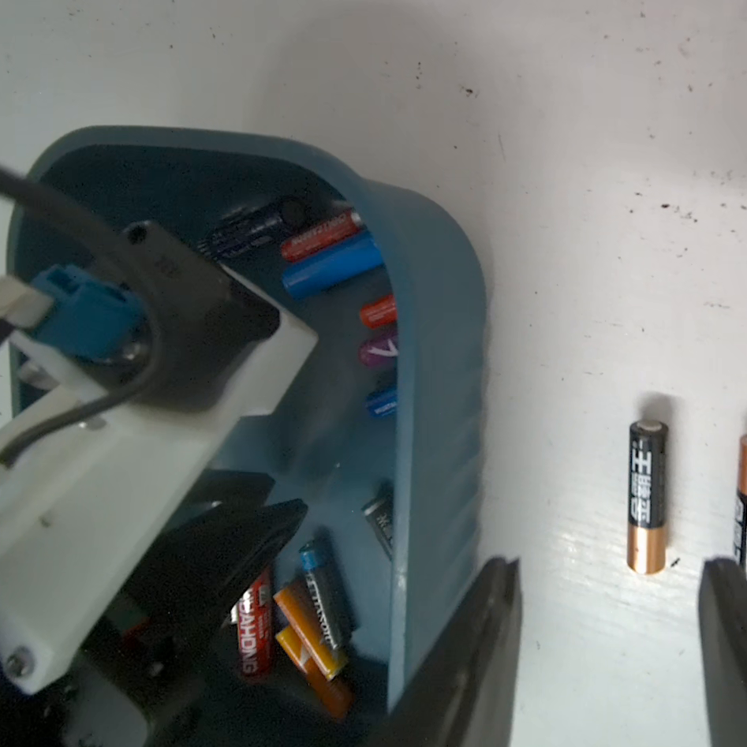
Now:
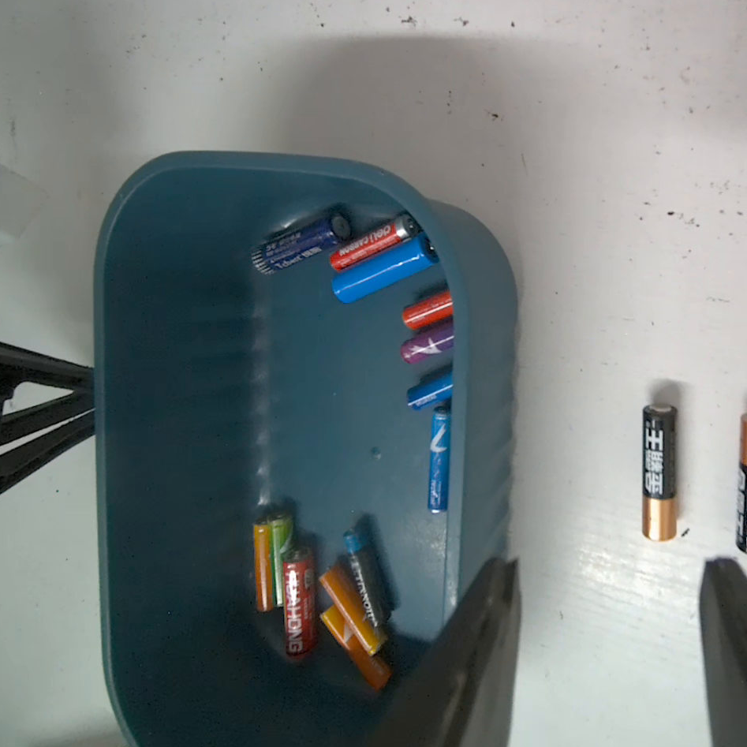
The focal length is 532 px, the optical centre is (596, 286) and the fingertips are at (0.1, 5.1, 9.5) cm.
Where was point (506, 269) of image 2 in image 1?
[473, 264]
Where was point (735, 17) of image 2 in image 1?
out of view
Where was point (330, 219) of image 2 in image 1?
[280, 205]
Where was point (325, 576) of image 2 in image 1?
[280, 593]
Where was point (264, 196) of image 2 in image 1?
[206, 178]
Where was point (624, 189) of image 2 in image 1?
[613, 177]
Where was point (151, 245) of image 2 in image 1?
[75, 228]
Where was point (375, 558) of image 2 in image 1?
[334, 575]
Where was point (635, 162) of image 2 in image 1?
[625, 147]
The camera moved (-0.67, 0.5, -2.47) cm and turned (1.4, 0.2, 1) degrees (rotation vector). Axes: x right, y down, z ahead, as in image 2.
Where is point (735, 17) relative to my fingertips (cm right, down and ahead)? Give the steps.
Same point in image 1: out of view, so can't triangulate
Depth by eye ≈ 19.8 cm
Right of the camera ≈ 5.2 cm
Down from the camera ≈ -9.3 cm
From the fingertips = (right, down, depth) - fingertips = (5.2, -9.3, 19.8) - (0.1, 5.1, 9.5) = (5.1, -14.4, 10.3) cm
Would the fingertips close on that exact spot? no
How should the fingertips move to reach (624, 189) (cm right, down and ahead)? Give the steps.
Same point in image 1: (613, 177)
Lens distortion: small
Without the rotation = (613, 177) rotated by (-1.4, -0.2, -1) degrees = (609, 190)
Parallax in x = 609 - 624 = -15 px
Pixels from centre = 609 - 596 = 13 px
Depth = (focal length * move right - pixels from centre * move ahead) / parallax = (532 * (-0.67) - 13 * (-2.47)) / (-15) = (-356.44 - (-32.11)) / (-15) = -324.33 / (-15) = 21.6 cm
Right of the camera ≈ 1.1 cm
Down from the camera ≈ -3.7 cm
From the fingertips = (right, down, depth) - fingertips = (1.1, -3.7, 21.6) - (0.1, 5.1, 9.5) = (1.0, -8.8, 12.1) cm
Would the fingertips close on that exact spot? no
